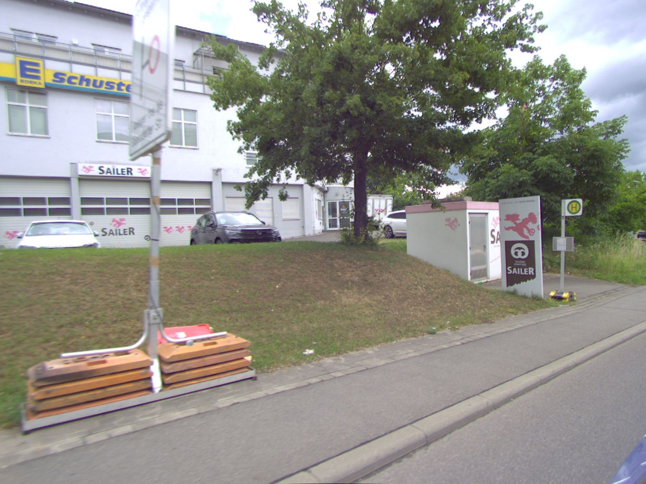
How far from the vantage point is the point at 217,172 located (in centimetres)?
2356

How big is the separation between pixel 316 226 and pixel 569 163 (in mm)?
15216

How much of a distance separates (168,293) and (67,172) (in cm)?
1776

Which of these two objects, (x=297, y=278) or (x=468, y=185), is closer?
(x=297, y=278)

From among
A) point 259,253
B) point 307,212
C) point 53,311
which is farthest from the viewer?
point 307,212

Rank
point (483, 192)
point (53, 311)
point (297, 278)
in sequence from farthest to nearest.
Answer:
point (483, 192) > point (297, 278) > point (53, 311)

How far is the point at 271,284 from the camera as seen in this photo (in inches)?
272

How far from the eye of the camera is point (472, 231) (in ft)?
42.3

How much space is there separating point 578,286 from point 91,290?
510 inches

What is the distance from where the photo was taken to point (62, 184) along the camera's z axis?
20.1 metres

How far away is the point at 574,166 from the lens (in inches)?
737

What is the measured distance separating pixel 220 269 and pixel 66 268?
2.20 metres

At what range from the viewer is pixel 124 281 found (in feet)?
19.3

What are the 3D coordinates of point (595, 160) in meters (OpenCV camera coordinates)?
(10.79, -3.11, 15.45)

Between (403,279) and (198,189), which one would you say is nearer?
(403,279)

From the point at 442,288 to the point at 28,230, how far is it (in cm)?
1030

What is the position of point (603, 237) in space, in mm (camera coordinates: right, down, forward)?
(13734, -222, 19154)

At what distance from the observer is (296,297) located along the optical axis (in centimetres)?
673

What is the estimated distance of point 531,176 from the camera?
638 inches

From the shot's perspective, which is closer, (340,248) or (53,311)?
(53,311)

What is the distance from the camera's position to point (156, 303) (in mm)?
5563

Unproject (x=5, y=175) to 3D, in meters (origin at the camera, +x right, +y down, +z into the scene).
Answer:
(-14.49, -2.93, 18.79)

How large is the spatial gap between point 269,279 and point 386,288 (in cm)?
235
